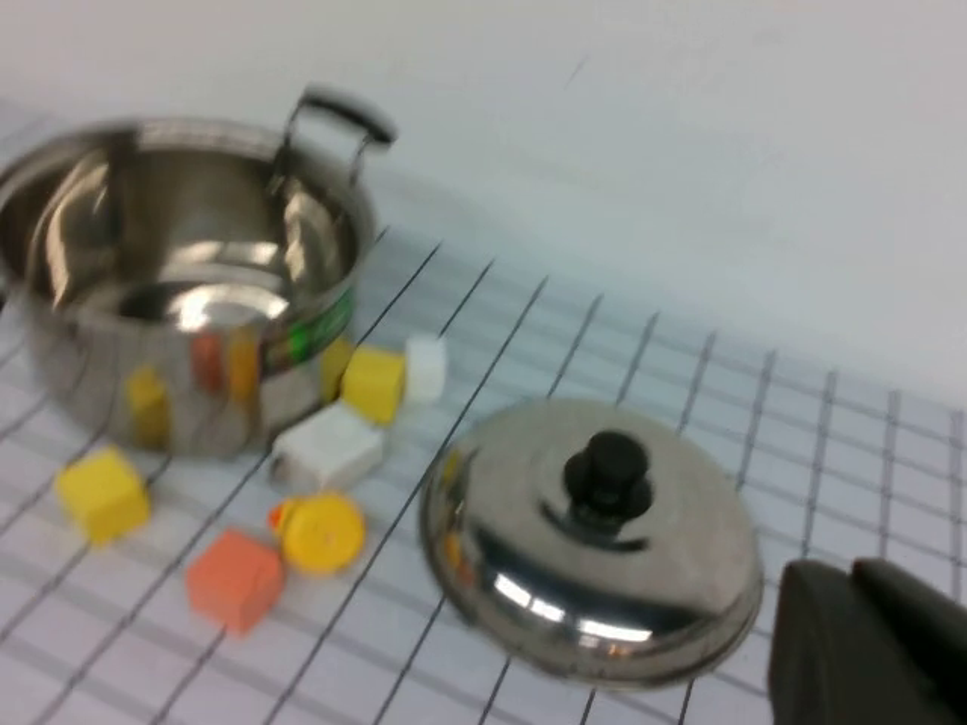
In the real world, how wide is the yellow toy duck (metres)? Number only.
0.048
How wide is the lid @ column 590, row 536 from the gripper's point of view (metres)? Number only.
0.208
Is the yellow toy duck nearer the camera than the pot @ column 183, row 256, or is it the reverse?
yellow toy duck
